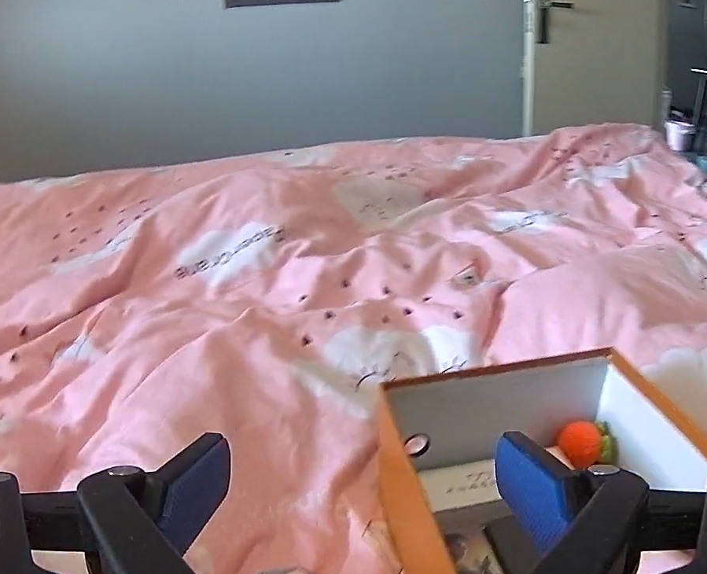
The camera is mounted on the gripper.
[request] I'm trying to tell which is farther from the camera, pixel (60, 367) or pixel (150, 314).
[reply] pixel (150, 314)
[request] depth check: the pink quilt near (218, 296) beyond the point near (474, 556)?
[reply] yes
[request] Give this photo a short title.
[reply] Open Box on a Bed
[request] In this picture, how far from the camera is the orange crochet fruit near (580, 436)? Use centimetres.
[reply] 46.0
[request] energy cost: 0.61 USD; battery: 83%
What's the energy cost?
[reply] 0.61 USD
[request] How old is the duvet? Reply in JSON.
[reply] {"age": null, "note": "can't tell from the photo"}
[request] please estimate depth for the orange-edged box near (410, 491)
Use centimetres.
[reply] 33.6
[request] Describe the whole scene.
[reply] A bed is covered by a rumpled pink duvet with white cloud shapes and dark specks, and an open box with orange edges and a few items inside sits on it. Two black gripper fingers with blue pads reach in from the bottom. Behind the bed are a grey-blue wall and a pale door with a dark handle.
